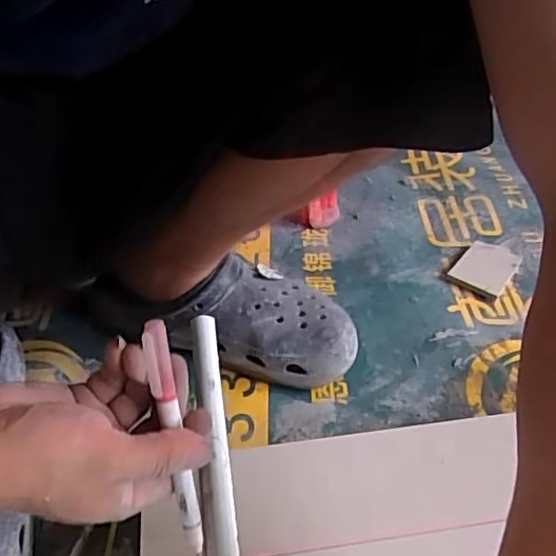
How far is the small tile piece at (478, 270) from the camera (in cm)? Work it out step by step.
Opposite edges: (502, 245), (471, 292)
Real size ≈ 6.3 cm
Size in pixels = √((502 − 471)² + (292 − 245)²) = 56 px
Focal length ≈ 590 px
Depth = focal length × real size / size in pixels = 590 × 6.3 / 56 = 66.4 cm
